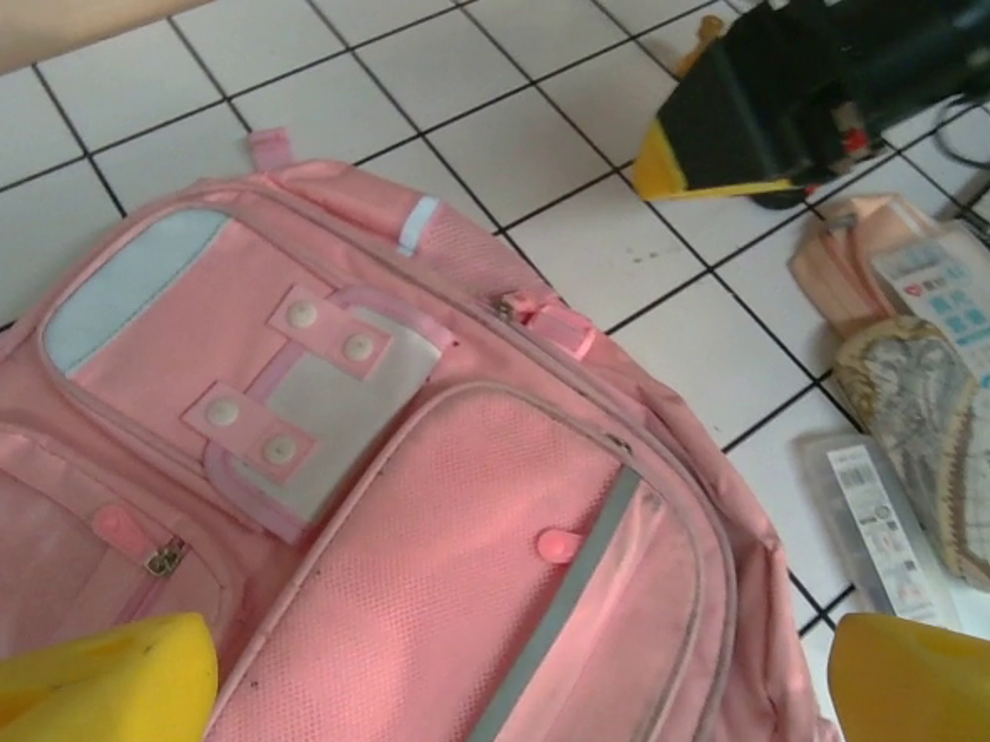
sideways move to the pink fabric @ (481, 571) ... 14 millimetres left
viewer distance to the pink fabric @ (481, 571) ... 274 millimetres
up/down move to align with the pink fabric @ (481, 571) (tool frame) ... 111 millimetres down
